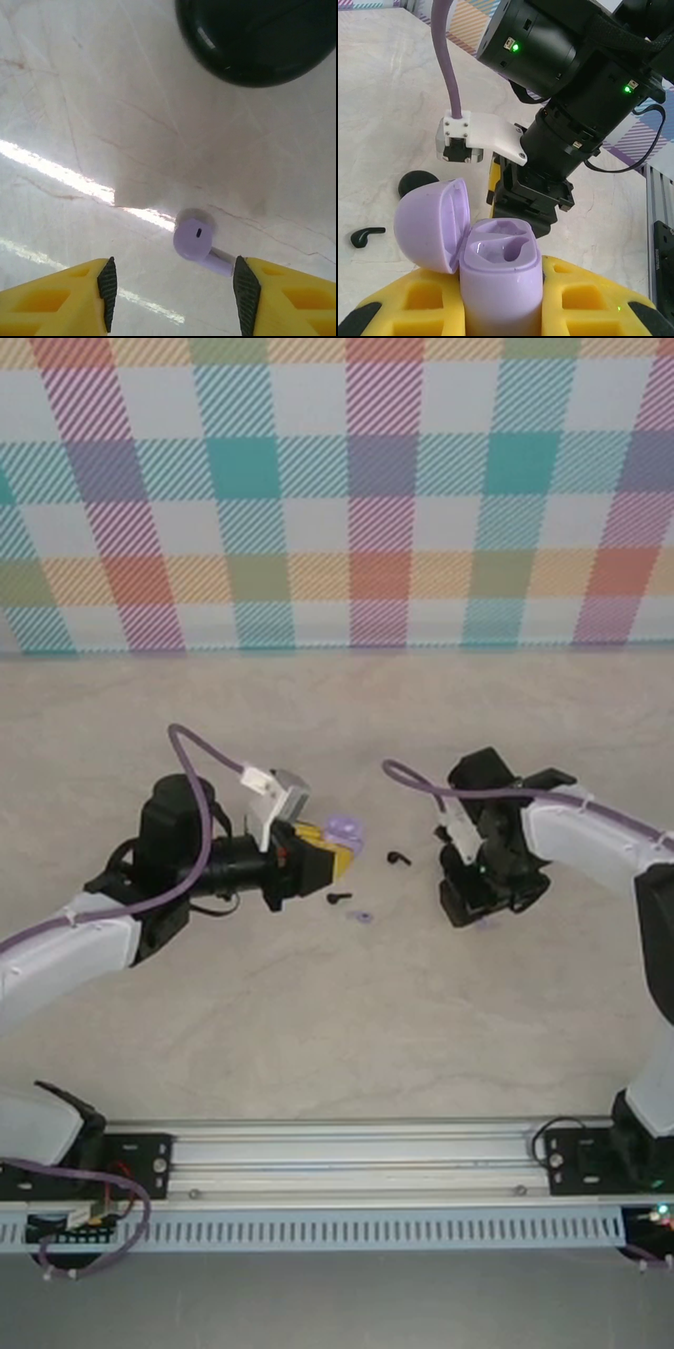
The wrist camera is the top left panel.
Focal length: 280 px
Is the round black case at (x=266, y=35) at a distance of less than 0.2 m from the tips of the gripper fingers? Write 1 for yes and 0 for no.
1
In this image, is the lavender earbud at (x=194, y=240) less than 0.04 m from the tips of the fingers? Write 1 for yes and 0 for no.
1
